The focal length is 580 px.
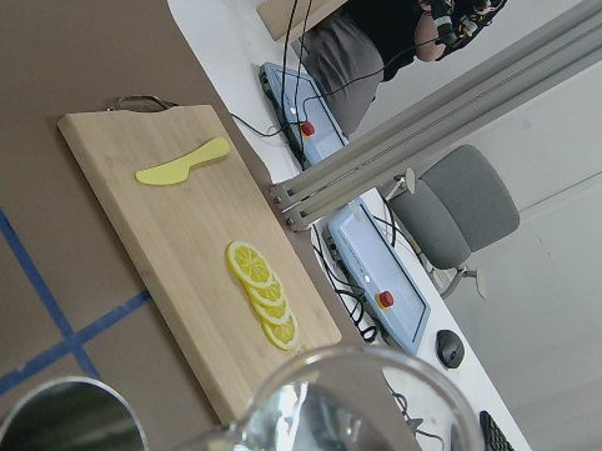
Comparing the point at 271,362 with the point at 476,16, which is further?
the point at 476,16

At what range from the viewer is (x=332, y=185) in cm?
71.2

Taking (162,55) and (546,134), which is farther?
(546,134)

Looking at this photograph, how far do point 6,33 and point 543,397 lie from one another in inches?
109.60

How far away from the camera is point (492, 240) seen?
2422 millimetres

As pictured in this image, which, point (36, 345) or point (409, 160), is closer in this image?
point (36, 345)

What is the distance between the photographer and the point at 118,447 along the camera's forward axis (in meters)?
0.16

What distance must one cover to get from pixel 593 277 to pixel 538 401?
2.166 ft

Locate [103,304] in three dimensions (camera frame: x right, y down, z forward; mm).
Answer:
(-156, 62, 459)

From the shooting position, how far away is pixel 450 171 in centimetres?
233.4

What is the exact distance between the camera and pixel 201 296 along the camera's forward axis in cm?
53.1

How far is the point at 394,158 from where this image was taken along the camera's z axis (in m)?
0.68

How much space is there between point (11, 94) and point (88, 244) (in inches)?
5.63

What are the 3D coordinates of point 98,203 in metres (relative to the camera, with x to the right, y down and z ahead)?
(-0.176, -0.020, 0.502)

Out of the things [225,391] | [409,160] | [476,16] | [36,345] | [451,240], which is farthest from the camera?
[451,240]

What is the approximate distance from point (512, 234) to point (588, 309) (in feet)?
1.50

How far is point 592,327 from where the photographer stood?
254.9 centimetres

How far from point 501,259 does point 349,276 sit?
1.75 metres

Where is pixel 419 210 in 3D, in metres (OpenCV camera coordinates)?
(0.480, -0.062, 2.345)

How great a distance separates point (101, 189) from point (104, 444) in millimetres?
374

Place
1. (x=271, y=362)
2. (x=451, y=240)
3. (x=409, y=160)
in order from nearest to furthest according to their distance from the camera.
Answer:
1. (x=271, y=362)
2. (x=409, y=160)
3. (x=451, y=240)

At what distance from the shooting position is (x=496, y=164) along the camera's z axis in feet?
8.20

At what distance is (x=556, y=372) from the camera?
2658 millimetres
